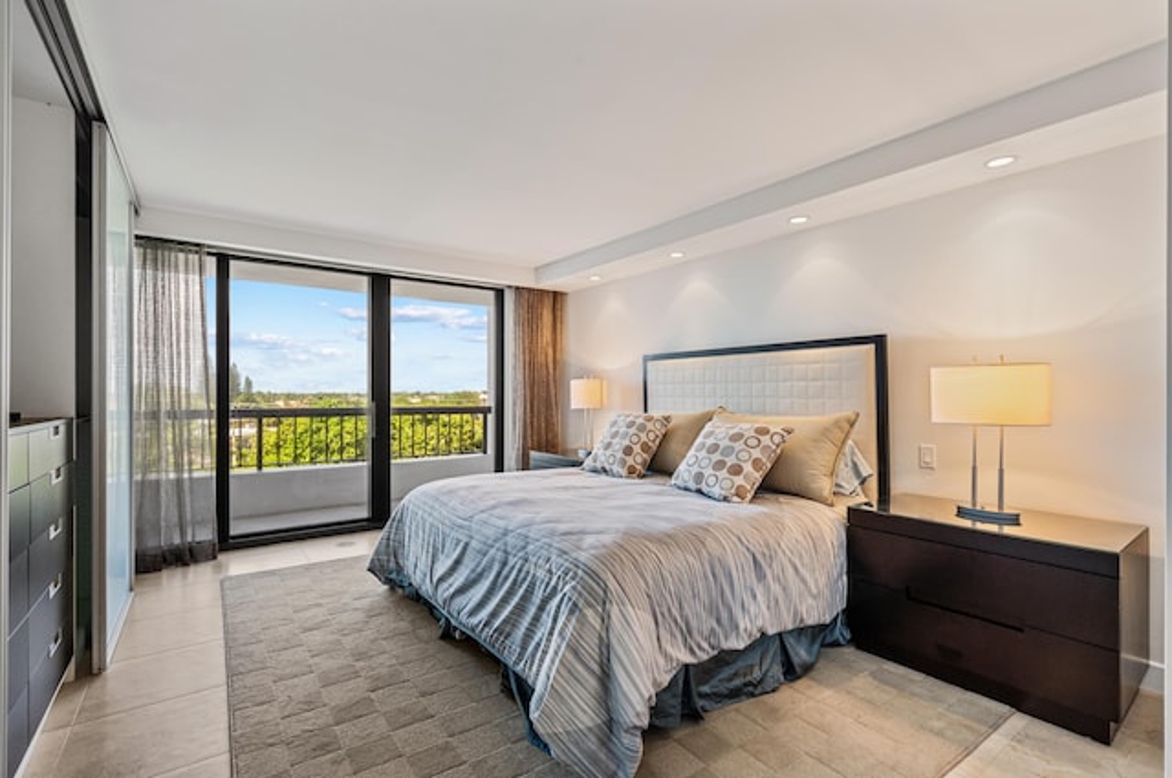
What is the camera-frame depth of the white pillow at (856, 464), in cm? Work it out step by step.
Edges: (853, 440), (839, 495)
Actual size parallel to the image plane ≈ 32.4 cm
Size in pixels = sqrt((853 - 839)^2 + (495 - 440)^2) = 57 px
Focal length ≈ 570 px
Distance from the camera = focal length * actual size / size in pixels = 570 * 32.4 / 57 = 324.0 cm
